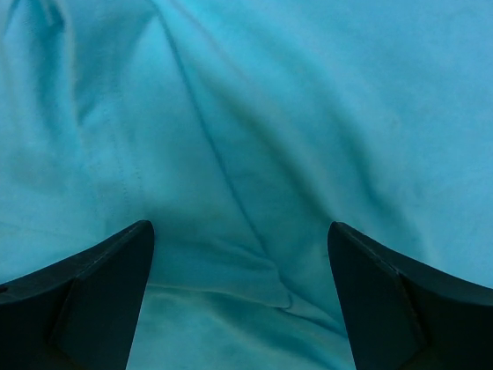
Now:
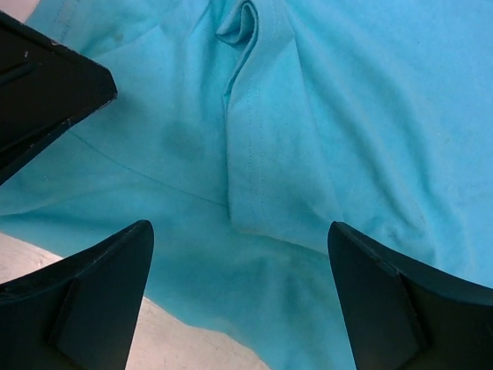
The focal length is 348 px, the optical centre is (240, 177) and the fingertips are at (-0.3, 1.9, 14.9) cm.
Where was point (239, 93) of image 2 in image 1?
[86, 102]
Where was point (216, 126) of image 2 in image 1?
[75, 146]
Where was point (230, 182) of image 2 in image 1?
[102, 216]
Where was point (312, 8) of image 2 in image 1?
out of view
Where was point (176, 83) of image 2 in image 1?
[9, 98]
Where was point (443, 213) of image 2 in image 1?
[394, 220]
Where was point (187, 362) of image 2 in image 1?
out of view
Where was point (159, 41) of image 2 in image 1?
out of view
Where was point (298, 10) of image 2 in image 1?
out of view
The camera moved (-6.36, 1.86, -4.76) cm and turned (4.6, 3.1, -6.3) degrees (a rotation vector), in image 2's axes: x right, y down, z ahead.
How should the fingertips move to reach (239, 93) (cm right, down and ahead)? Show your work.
Same point in image 1: (86, 102)
Lens distortion: small
Corrected for the turn = (86, 102) rotated by (-4.6, -3.1, 6.3) degrees = (73, 112)
Parallax in x = 73 - 239 = -166 px
Pixels from centre = 73 - 240 = -167 px
Depth = (focal length * move right - pixels from centre * move ahead) / parallax = (348 * (-6.36) - (-167) * (-4.76)) / (-166) = (-2213.28 - 794.92) / (-166) = -3008.2 / (-166) = 18.1 cm
Right of the camera = (x - centre x) * depth / focal length = (239 - 240) * 18.1 / 348 = -0.1 cm
Down from the camera = (y - centre y) * depth / focal length = (93 - 177) * 18.1 / 348 = -4.4 cm
From the fingertips = (right, down, depth) - fingertips = (-0.1, -4.4, 18.1) - (-0.3, 1.9, 14.9) = (0.2, -6.3, 3.2) cm
If I closed now, would that point be between the fingertips? no
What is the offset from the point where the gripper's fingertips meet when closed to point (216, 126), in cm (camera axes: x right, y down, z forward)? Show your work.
Same point in image 1: (75, 146)
Lens distortion: small
Corrected for the turn = (75, 146) rotated by (-4.6, -3.1, 6.3) degrees = (55, 154)
Parallax in x = 55 - 216 = -161 px
Pixels from centre = 55 - 240 = -185 px
Depth = (focal length * move right - pixels from centre * move ahead) / parallax = (348 * (-6.36) - (-185) * (-4.76)) / (-161) = (-2213.28 - 880.6) / (-161) = -3093.88 / (-161) = 19.2 cm
Right of the camera = (x - centre x) * depth / focal length = (216 - 240) * 19.2 / 348 = -1.3 cm
Down from the camera = (y - centre y) * depth / focal length = (126 - 177) * 19.2 / 348 = -2.8 cm
From the fingertips = (right, down, depth) - fingertips = (-1.3, -2.8, 19.2) - (-0.3, 1.9, 14.9) = (-1.0, -4.7, 4.3) cm
If I closed now, would that point be between the fingertips? no
